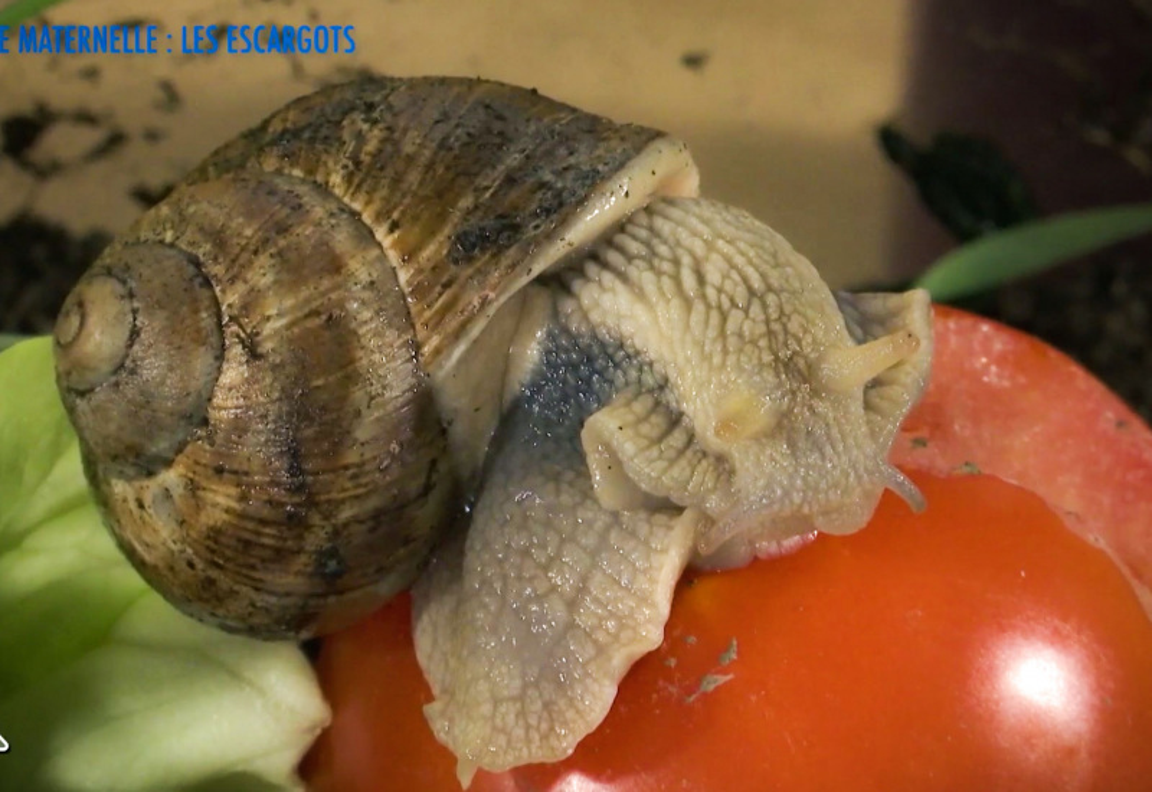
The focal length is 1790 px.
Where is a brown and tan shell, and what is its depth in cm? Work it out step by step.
Location: (329, 337)
Edges: (130, 558), (540, 100)
Size in the image = sqrt((540 - 130)^2 + (558 - 100)^2) = 615 px
Physical size: about 3.8 cm
Distance from the camera = focal length * physical size / size in the image = 1790 * 3.8 / 615 = 11.1 cm
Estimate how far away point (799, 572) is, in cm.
11.5
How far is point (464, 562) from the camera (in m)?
0.117
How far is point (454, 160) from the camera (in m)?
0.112
